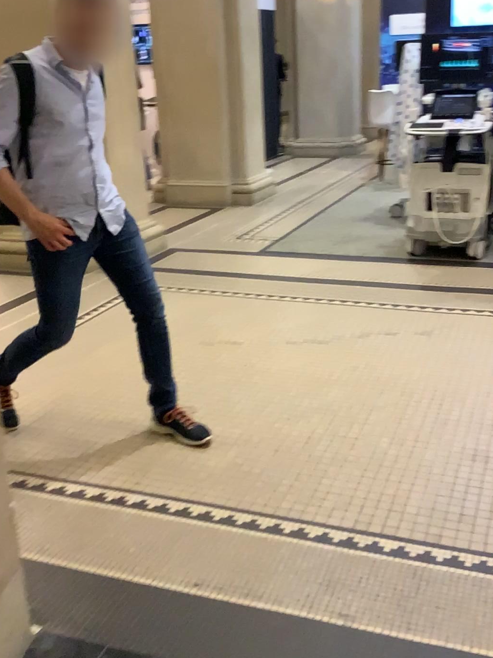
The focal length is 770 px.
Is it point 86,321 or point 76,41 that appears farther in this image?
point 86,321

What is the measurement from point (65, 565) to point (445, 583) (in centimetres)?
109

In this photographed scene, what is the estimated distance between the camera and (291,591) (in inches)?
84.8

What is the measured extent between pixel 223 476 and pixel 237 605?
681 millimetres

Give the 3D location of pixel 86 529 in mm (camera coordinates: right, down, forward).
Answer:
(-505, 635, 2492)

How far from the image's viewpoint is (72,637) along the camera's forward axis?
6.68 feet

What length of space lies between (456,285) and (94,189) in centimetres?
271

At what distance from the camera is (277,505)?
2.57 meters

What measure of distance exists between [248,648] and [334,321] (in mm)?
2567

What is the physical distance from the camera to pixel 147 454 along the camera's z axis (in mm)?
2925

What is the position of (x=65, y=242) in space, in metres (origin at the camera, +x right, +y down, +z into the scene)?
(-0.64, -0.30, 2.71)

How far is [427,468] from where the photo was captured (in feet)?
8.91

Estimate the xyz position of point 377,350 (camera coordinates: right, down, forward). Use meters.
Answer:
(0.67, 0.11, 3.89)

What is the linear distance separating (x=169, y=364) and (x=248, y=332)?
59 cm

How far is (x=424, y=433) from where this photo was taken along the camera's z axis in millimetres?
2980

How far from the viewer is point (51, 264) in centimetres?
274

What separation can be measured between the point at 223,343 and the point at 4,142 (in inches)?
70.3

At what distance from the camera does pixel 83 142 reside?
8.87ft

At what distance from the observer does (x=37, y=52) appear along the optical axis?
101 inches
